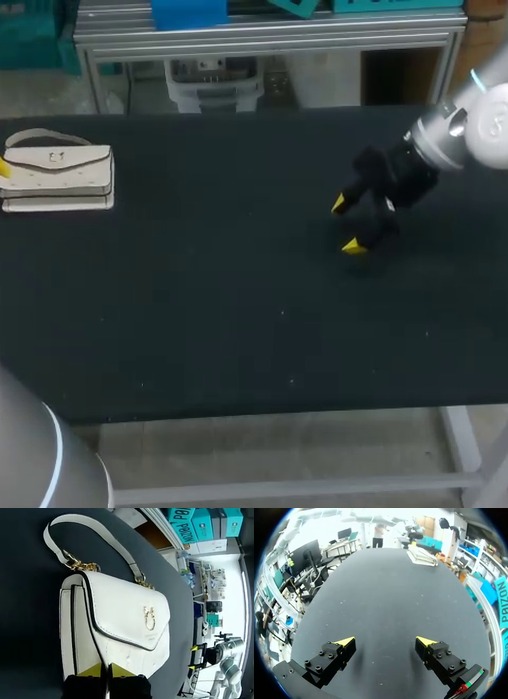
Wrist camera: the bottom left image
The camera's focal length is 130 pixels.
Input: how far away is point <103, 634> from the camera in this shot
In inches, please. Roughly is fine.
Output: approx. 4 in
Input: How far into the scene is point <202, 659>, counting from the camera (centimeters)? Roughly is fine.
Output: approx. 56 cm
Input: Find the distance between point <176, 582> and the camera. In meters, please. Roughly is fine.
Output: approx. 0.55 m
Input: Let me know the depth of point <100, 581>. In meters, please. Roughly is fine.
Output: approx. 0.11 m
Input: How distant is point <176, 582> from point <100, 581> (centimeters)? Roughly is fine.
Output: approx. 50 cm
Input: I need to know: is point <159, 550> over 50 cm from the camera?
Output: yes
